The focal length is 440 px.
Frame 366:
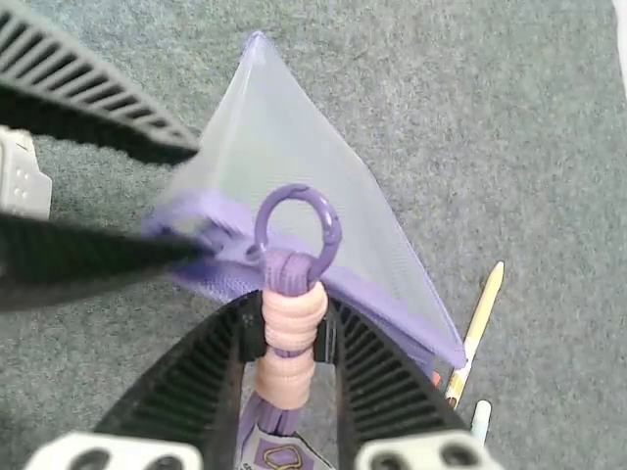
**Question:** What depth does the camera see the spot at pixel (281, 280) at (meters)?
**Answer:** 0.114 metres

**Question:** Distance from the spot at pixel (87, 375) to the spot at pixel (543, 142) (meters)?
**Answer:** 0.402 metres

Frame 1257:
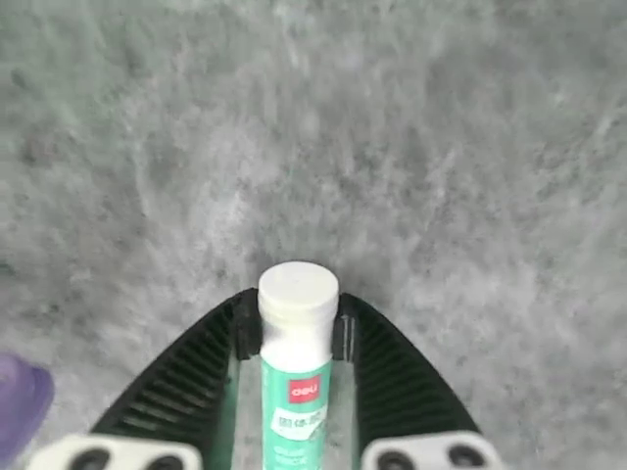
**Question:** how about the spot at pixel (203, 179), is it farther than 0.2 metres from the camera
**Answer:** nope

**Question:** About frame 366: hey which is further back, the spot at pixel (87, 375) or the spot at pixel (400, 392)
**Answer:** the spot at pixel (87, 375)

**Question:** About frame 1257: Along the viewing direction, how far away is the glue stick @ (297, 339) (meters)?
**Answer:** 0.112 metres

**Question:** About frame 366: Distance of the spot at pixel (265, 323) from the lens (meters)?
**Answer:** 0.117 metres

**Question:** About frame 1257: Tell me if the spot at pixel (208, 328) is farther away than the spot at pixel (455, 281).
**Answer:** nope

